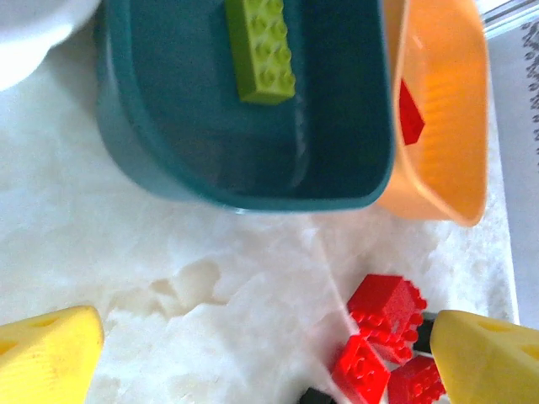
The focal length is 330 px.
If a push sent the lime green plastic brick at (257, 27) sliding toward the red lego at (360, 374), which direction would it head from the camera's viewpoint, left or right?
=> right
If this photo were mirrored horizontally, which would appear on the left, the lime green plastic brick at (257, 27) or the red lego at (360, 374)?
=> the red lego
